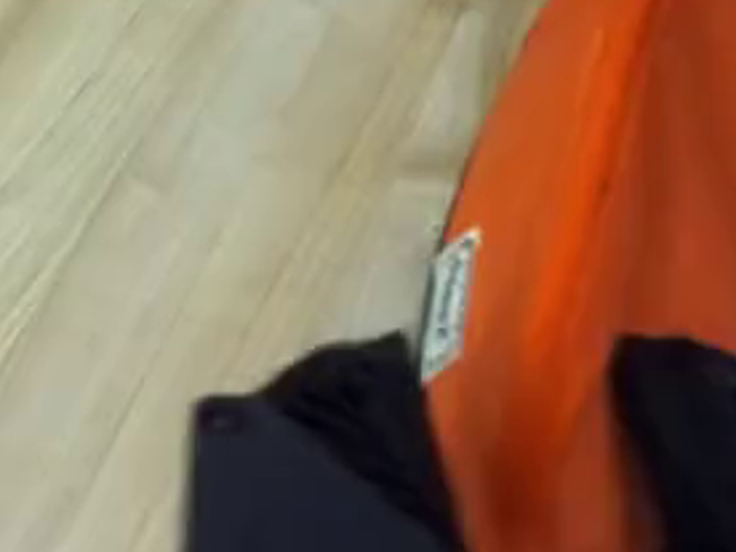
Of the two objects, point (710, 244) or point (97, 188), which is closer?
point (710, 244)

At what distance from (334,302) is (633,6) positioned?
0.12m

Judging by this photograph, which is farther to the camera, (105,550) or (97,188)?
(97,188)

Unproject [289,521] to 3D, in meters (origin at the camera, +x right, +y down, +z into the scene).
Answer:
(-0.011, 0.035, 0.136)

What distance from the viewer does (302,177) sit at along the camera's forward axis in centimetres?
32.5

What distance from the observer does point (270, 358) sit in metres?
0.28

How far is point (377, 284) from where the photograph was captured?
0.30 meters

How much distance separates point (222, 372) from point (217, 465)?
0.14 m

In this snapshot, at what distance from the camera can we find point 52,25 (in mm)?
378

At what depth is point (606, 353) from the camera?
0.630 feet

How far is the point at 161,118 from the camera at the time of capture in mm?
345

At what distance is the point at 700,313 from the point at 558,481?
58mm

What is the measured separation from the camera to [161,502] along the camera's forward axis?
10.31 inches

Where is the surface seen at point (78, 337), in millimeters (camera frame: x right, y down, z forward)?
(-89, 19, 293)

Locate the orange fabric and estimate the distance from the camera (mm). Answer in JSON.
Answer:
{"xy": [614, 196], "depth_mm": 198}

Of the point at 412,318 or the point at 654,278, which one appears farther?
the point at 412,318

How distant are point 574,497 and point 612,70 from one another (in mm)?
87

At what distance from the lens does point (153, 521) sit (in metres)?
0.26
